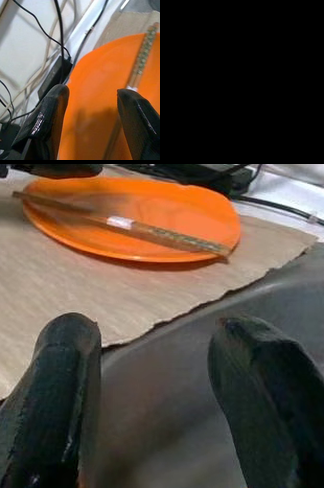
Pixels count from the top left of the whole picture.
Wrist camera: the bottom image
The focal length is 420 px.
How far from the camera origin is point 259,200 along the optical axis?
525 millimetres

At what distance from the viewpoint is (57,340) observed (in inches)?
3.39

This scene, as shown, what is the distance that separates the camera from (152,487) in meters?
0.364

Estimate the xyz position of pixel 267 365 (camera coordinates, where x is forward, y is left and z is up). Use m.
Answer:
(0.078, -0.019, -0.007)

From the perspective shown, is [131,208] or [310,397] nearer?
[310,397]

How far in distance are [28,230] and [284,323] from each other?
25.5cm

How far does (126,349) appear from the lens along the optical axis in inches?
10.57

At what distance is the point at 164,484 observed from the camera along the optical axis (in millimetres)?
372

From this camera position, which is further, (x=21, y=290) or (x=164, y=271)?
(x=164, y=271)

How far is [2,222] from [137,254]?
14.0 cm

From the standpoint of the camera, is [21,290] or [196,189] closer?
[21,290]

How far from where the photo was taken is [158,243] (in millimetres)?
379

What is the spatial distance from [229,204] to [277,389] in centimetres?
42.9

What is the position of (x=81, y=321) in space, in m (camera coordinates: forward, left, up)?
(0.099, 0.019, 0.001)

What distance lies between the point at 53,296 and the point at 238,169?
0.341 meters

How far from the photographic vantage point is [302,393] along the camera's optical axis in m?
0.071

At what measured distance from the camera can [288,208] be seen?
20.36 inches
